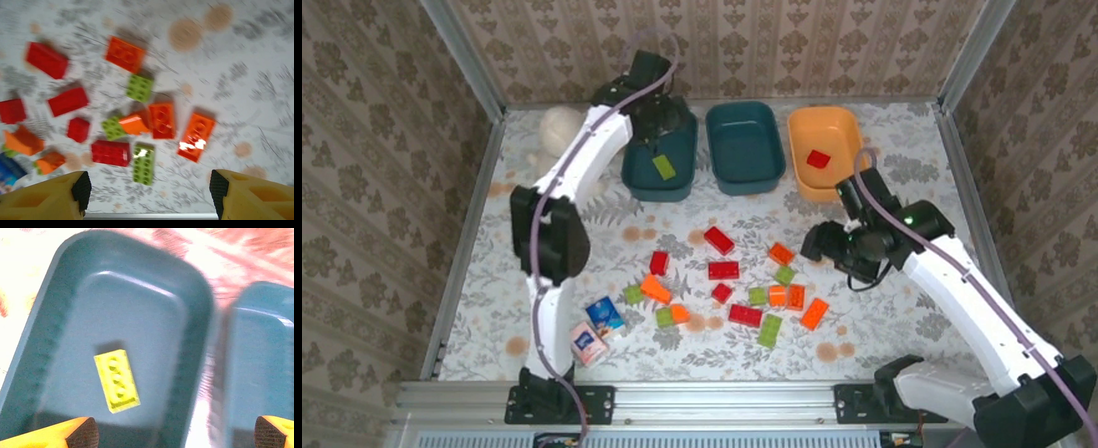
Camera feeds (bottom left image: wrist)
object width the yellow brick @ x=117, y=383	3.4 centimeters
the yellow brick @ x=117, y=383 size along longest axis	6.7 centimeters
range to the yellow brick @ x=117, y=383	23.5 centimeters
